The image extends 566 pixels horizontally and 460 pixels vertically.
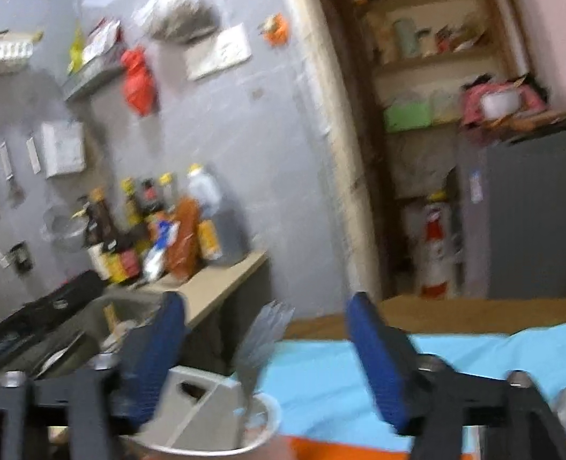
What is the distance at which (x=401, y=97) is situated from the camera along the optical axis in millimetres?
1756

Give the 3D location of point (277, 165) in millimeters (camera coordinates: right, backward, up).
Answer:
(-12, -751, 147)

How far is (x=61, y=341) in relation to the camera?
0.68 metres

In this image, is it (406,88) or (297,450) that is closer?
(297,450)

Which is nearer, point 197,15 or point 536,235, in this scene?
point 197,15

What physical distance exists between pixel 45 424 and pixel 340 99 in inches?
28.50

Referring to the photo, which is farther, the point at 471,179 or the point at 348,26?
the point at 348,26

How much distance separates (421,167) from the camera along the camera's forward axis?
1795mm

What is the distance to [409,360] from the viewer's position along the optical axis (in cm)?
8.3

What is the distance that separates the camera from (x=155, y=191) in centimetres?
89.0

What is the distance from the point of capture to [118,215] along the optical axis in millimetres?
948

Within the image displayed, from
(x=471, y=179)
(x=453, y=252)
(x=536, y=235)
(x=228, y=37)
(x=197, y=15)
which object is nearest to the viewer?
(x=197, y=15)

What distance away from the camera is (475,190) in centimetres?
102.0

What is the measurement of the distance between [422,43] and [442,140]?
1.910 feet

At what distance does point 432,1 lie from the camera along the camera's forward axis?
1.47 metres

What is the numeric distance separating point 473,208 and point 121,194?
48.75 inches

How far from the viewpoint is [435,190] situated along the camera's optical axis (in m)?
1.77

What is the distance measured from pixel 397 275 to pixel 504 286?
1.01 meters

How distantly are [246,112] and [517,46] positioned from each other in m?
1.59

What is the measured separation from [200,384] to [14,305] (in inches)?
31.38

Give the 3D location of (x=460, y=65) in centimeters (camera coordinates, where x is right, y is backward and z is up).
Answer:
(105.6, -154.3, 93.6)

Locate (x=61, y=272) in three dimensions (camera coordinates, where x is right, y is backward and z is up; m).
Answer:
(-0.657, -0.821, -0.137)

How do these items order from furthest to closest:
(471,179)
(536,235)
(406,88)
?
(406,88), (471,179), (536,235)
